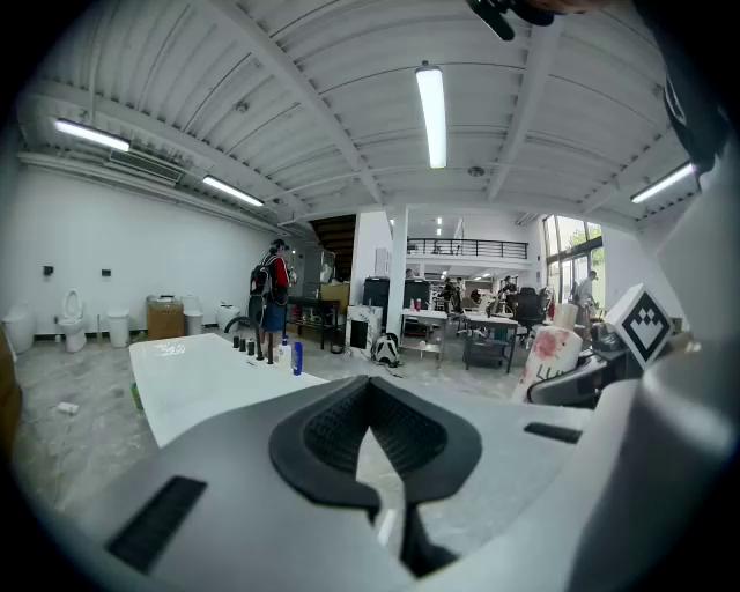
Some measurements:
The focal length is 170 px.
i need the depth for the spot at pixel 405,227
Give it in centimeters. approximately 292.4 cm
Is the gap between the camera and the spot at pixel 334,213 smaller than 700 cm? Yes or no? yes
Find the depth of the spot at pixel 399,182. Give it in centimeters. approximately 263.6 cm
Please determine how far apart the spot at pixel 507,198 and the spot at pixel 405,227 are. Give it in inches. approximately 74.9 in
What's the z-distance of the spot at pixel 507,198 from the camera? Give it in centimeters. approximately 232.1 cm
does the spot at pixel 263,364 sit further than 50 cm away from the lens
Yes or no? yes
